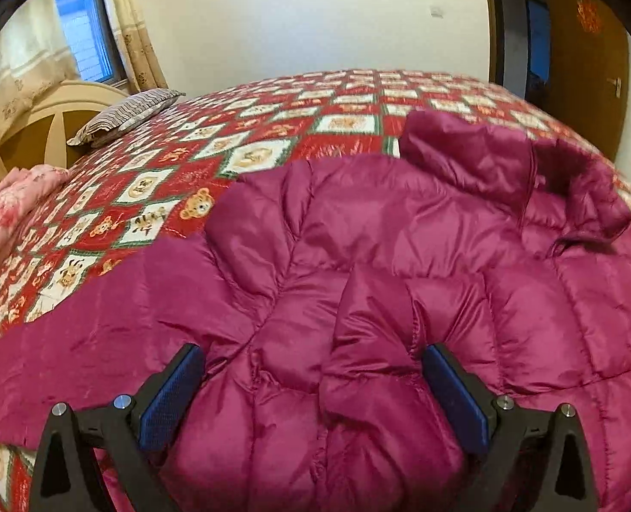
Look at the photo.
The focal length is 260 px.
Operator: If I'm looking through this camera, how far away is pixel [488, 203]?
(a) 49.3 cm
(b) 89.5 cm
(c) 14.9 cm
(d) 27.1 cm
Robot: c
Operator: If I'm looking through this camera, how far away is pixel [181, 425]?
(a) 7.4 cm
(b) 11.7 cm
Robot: a
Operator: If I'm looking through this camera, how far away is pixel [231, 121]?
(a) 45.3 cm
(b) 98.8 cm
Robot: a
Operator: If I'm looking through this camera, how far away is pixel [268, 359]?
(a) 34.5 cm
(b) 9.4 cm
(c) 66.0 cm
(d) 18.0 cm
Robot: b
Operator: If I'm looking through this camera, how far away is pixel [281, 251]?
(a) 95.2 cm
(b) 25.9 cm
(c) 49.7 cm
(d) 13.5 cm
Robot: d
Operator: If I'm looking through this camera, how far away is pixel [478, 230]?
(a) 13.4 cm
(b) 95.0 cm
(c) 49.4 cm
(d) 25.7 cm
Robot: a
